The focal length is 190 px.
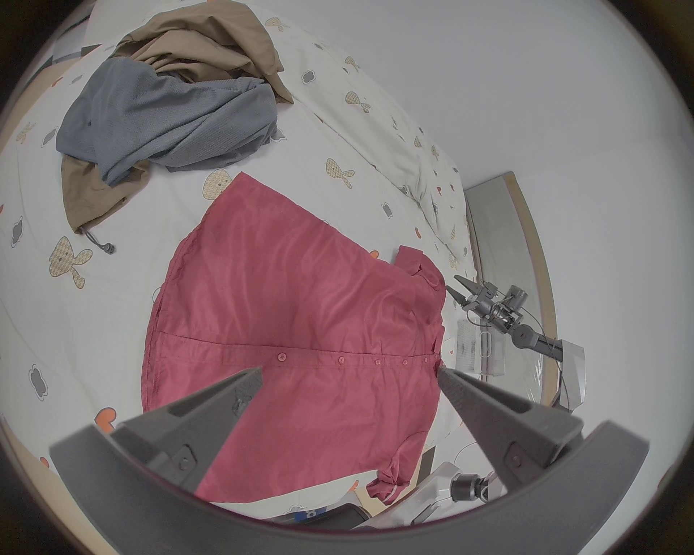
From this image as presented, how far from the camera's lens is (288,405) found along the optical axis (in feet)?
0.762

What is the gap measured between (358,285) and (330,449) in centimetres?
29.4

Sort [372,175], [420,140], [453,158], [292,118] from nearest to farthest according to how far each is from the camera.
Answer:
[292,118] → [372,175] → [420,140] → [453,158]

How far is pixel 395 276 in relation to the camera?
0.361 metres

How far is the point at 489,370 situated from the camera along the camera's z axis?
0.511 meters

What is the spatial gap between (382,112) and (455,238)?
52.9 cm

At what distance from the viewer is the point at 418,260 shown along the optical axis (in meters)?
0.425

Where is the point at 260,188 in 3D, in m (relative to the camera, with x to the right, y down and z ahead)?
(-0.129, -0.134, 0.248)

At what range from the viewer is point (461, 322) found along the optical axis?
0.667 meters

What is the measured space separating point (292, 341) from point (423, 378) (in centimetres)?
36.9

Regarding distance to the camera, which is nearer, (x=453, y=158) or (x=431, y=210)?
(x=431, y=210)

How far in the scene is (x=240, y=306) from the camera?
222 millimetres

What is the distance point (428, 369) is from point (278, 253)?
1.537 ft

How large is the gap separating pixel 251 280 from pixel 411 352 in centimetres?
38.6

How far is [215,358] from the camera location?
0.622ft

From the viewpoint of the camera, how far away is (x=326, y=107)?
1.309ft

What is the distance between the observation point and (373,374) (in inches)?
13.56

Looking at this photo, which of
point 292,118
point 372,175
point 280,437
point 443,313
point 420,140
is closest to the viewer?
point 280,437

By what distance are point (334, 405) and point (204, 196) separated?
38.2 cm

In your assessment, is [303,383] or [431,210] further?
[431,210]

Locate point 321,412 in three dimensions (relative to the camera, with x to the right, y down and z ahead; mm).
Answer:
(-40, 215, 262)

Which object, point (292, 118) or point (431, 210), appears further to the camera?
point (431, 210)

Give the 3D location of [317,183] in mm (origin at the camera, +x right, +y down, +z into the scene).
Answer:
(-60, -194, 355)
